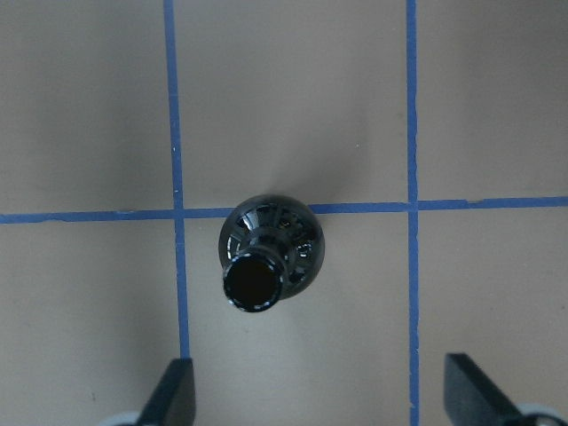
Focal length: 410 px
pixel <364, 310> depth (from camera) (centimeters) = 43
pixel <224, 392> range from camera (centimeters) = 44
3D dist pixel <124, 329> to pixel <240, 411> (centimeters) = 15
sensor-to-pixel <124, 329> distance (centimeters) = 44
